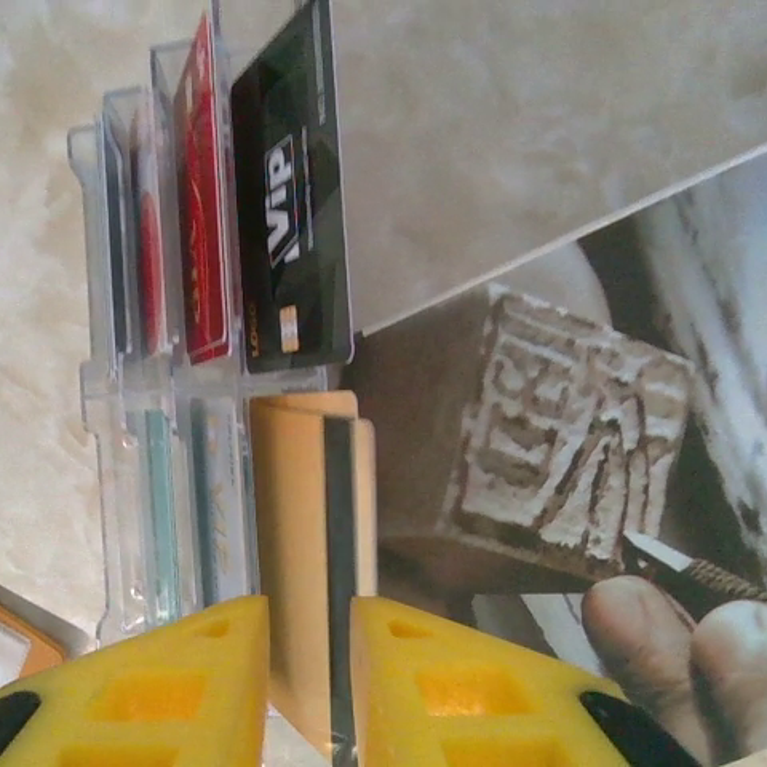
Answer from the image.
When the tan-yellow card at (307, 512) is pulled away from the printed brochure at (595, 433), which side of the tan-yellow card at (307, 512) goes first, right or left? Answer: left
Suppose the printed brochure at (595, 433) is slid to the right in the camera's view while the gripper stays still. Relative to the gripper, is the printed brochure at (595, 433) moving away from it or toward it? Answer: away from it
